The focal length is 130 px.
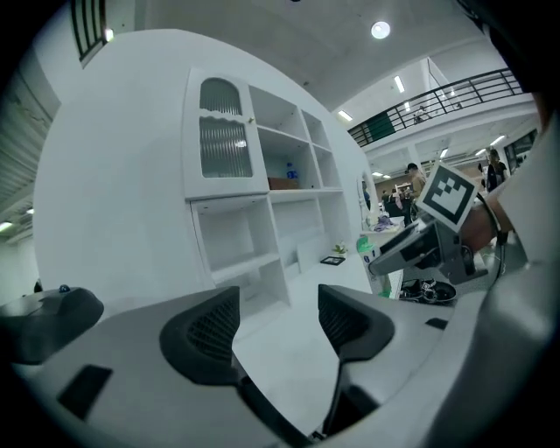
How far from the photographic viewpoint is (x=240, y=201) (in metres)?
0.489

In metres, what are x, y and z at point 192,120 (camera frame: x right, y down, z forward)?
(-0.297, -0.358, 0.351)

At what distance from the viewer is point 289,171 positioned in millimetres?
856

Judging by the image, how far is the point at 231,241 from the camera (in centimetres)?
68.6

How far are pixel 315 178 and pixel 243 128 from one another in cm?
50.3

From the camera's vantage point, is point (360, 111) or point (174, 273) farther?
point (360, 111)

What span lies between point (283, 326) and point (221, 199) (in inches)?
20.27

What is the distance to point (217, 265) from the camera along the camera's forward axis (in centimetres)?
63.6

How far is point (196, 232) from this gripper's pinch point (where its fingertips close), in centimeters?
35.7

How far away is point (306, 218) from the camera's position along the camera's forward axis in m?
1.058

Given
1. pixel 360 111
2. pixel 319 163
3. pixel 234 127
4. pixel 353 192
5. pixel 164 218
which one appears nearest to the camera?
pixel 164 218

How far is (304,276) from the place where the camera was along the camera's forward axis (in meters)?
0.825

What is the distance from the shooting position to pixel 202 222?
610 mm

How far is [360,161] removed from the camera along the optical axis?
6.618 ft

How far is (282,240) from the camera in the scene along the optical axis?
89.9cm

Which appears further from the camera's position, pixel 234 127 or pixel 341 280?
pixel 341 280

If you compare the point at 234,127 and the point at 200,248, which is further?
the point at 234,127

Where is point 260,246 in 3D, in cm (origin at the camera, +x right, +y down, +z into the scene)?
(-8.3, 12.2, 64.2)

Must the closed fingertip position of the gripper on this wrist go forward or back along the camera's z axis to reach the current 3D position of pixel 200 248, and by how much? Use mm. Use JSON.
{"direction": "forward", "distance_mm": 254}

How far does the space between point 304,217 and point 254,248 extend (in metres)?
0.505

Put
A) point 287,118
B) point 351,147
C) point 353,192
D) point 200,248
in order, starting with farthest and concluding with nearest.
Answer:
point 351,147 → point 353,192 → point 287,118 → point 200,248

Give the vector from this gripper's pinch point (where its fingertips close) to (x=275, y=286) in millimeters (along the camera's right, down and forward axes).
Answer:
(-17, 254, 478)

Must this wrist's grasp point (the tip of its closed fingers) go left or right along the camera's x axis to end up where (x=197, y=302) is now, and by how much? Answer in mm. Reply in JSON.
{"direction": "left", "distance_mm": 50}

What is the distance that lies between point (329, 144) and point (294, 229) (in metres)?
0.742

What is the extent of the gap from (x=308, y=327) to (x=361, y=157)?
283.0cm

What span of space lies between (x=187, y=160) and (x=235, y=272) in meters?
0.397

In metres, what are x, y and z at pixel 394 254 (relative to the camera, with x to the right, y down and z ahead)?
(0.155, 0.043, 0.139)
